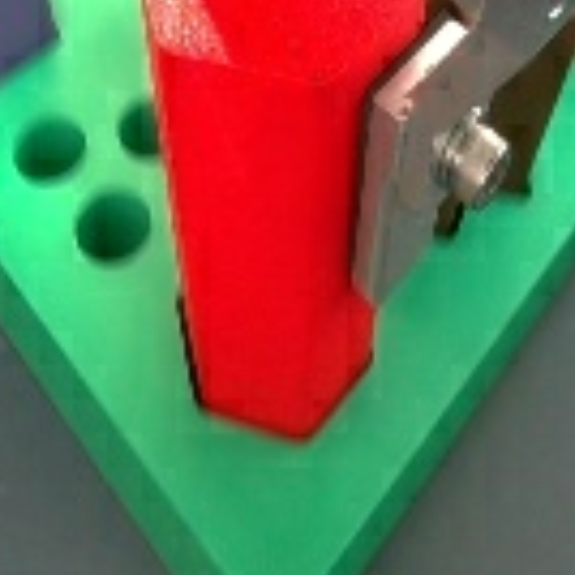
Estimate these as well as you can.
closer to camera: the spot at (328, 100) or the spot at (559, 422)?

Between the spot at (559, 422) and the spot at (328, 100), the nearer to the camera turns out to be the spot at (328, 100).

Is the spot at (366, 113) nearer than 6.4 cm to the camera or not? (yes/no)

No.

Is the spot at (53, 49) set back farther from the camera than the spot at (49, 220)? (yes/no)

Yes.

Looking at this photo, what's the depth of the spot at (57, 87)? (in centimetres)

The spot at (57, 87) lies at roughly 21.6 cm from the camera.

